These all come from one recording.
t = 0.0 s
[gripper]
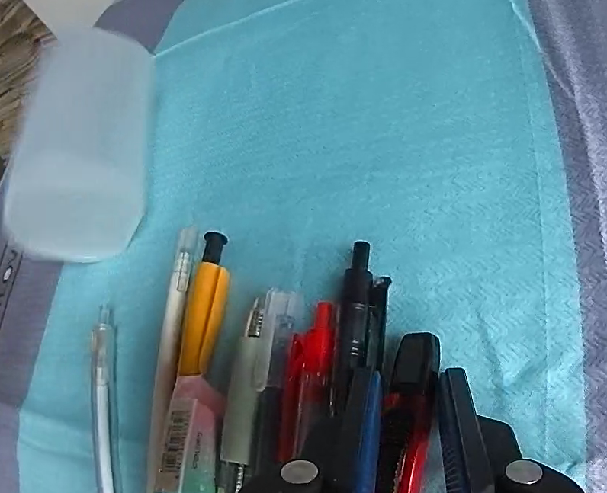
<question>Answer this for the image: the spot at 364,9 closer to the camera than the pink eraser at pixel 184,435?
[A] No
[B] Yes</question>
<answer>A</answer>
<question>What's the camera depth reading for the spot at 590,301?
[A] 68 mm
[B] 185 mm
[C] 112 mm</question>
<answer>C</answer>
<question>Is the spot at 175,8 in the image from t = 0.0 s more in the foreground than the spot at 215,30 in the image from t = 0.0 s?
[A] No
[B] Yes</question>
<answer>A</answer>
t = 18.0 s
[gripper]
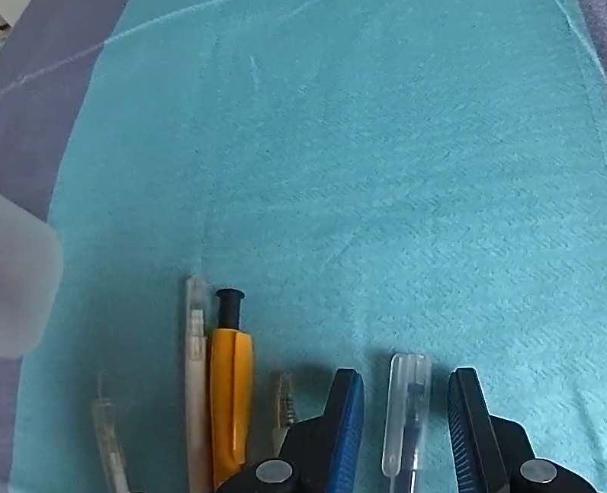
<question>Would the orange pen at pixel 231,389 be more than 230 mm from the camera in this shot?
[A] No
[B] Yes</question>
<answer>A</answer>
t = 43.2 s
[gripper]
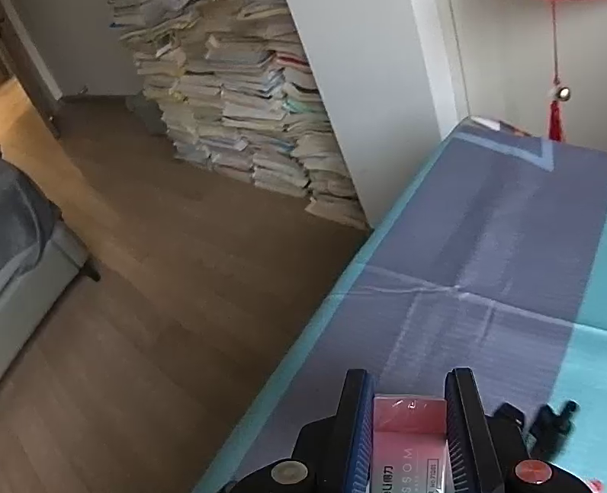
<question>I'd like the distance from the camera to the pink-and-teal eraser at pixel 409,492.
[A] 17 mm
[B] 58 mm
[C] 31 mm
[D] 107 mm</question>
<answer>D</answer>
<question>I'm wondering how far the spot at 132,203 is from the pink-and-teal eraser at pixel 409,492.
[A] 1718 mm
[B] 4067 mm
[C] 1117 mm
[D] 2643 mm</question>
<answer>A</answer>
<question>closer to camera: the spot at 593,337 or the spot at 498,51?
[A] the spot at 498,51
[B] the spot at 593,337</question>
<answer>B</answer>
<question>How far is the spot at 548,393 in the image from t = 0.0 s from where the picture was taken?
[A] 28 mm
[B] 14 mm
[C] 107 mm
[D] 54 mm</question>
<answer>C</answer>
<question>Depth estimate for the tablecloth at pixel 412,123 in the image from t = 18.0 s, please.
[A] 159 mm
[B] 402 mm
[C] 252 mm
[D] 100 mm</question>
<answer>A</answer>
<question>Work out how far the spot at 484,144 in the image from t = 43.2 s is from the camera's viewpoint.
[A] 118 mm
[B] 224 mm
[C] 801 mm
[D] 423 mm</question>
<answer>D</answer>
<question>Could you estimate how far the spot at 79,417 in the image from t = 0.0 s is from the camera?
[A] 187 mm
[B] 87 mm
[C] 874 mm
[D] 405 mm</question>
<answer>A</answer>
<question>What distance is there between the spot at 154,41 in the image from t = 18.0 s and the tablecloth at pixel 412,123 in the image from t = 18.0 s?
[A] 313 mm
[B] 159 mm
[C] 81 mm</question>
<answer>B</answer>
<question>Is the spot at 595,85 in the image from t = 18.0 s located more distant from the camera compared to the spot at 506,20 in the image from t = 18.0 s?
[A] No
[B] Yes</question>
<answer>A</answer>
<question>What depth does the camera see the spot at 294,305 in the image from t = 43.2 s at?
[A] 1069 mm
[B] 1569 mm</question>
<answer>A</answer>
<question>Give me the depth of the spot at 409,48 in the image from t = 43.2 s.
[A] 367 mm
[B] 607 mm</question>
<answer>B</answer>
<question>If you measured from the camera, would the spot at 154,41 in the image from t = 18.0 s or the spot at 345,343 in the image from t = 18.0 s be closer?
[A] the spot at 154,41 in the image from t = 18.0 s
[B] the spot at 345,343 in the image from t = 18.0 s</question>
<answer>B</answer>
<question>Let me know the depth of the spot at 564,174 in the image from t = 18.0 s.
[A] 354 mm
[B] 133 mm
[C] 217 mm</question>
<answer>B</answer>
